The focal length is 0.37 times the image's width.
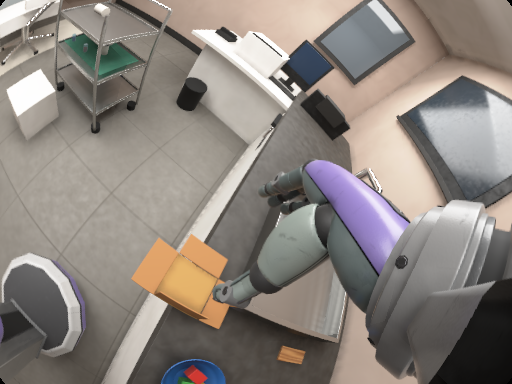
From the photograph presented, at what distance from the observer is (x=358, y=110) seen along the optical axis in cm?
236.0

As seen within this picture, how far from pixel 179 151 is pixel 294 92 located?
4.774 feet

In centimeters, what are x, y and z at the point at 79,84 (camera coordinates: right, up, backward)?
(-152.5, 92.9, -94.5)

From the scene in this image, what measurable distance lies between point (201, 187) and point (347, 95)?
91.95 inches

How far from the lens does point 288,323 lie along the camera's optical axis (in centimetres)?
49.2

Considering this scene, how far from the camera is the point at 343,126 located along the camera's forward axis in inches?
60.43

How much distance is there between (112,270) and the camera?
0.929 meters

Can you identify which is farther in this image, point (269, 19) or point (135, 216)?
point (269, 19)

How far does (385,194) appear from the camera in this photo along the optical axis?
47.10 inches

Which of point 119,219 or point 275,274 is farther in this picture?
point 119,219

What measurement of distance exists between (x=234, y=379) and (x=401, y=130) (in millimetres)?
2169

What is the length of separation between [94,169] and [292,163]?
4.700ft

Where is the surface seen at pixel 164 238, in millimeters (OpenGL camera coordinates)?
(-672, -342, -1262)

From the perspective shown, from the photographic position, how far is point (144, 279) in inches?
15.29

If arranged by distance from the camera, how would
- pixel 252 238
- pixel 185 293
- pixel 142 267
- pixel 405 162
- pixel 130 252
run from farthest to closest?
pixel 405 162 > pixel 130 252 > pixel 252 238 > pixel 185 293 > pixel 142 267

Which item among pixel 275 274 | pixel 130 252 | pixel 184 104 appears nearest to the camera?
pixel 275 274

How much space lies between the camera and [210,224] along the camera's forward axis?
91.7 cm

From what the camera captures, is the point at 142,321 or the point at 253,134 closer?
the point at 142,321

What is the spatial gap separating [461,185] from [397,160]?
2.236 ft

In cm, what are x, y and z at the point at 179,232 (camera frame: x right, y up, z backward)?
(-58.5, -31.0, -135.6)

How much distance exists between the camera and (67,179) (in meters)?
0.905

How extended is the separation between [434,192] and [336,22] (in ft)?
7.550

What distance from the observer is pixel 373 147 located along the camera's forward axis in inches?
65.85
